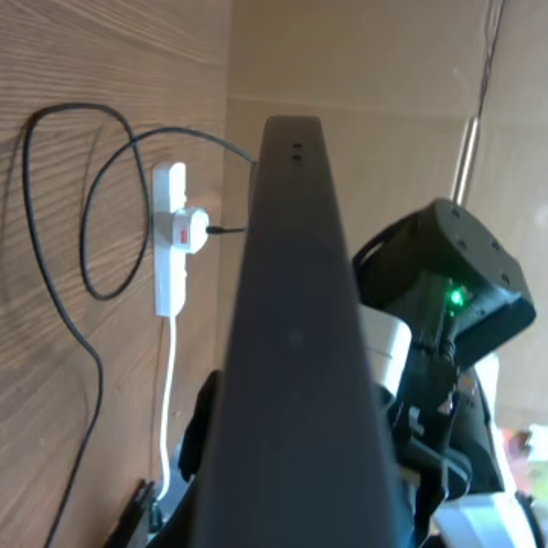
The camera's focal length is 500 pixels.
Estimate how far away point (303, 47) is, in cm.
85.5
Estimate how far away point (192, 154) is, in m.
0.74
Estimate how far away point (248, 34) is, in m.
0.86
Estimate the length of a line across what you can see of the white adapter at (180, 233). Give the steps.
Actual span: about 19.7 cm
Endpoints: (180, 163), (182, 304)
Apparent span = sqrt((182 - 180)^2 + (304 - 163)^2) = 141 px
